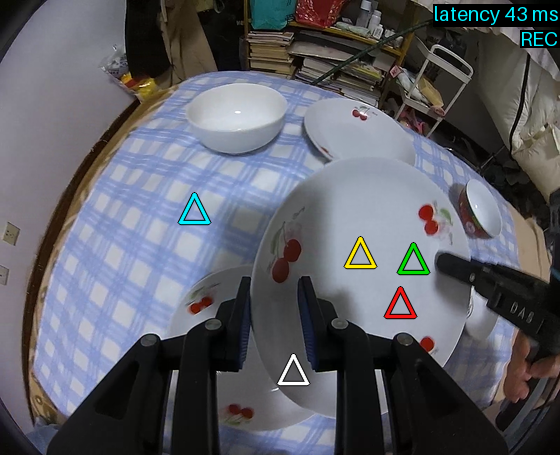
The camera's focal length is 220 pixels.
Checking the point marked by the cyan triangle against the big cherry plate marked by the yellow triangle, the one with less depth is the big cherry plate marked by the yellow triangle.
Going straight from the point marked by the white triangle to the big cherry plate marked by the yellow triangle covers 0.09 m.
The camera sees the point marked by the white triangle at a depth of 0.10 m.
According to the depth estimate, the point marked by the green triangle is 0.14 m from the camera.
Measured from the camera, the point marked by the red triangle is 0.14 m away.
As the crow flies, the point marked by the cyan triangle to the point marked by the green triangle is 0.23 m.
